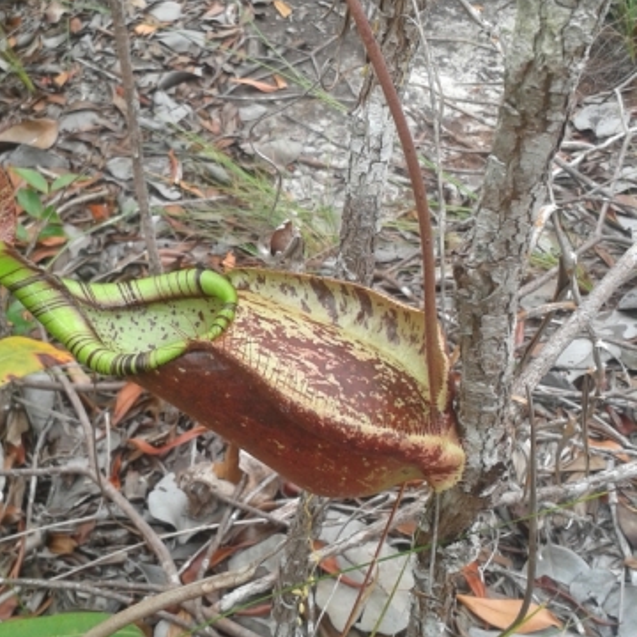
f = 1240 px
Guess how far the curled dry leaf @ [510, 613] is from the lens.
657 millimetres

